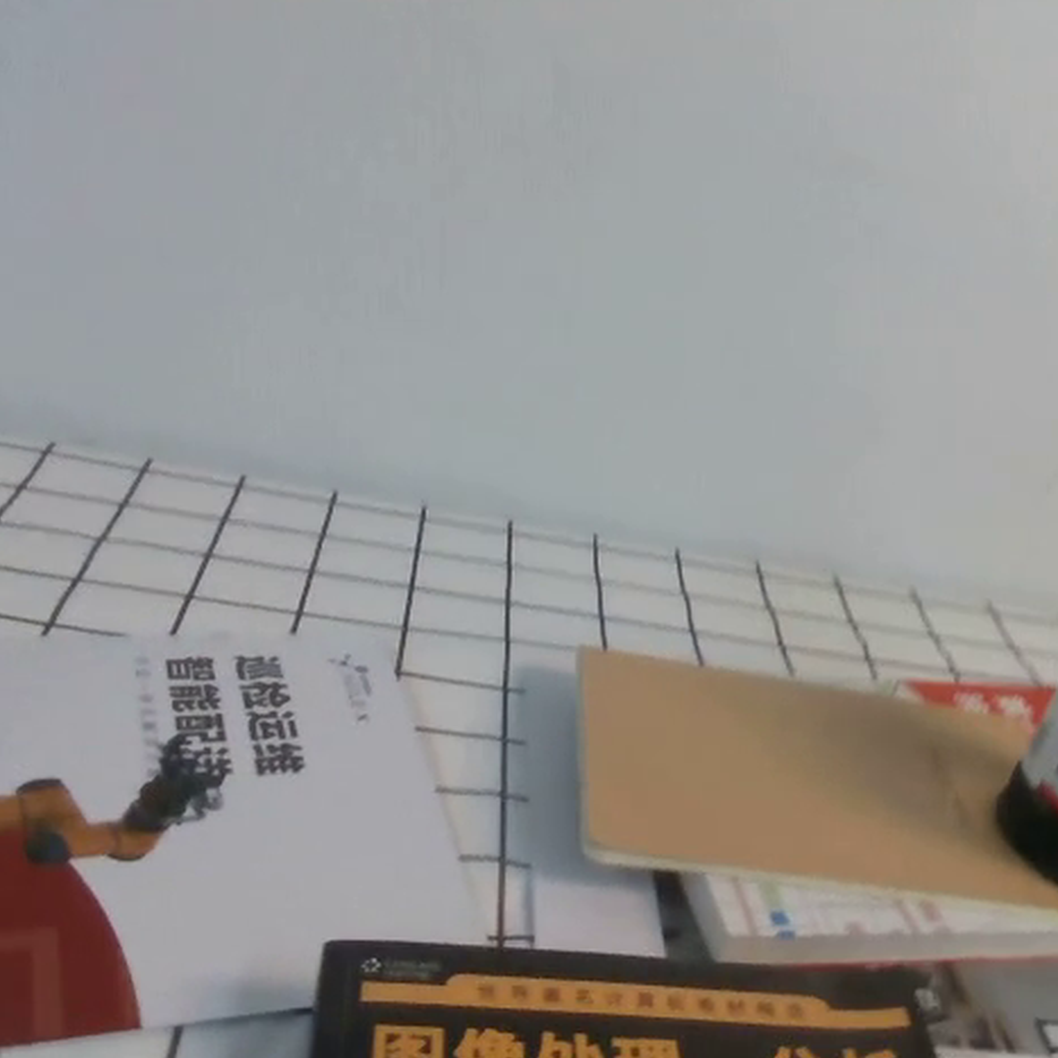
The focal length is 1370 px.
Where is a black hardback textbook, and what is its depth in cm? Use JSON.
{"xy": [399, 1004], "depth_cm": 40.5}
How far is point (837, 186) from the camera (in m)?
0.692
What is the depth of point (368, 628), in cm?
65.0
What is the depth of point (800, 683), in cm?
64.9
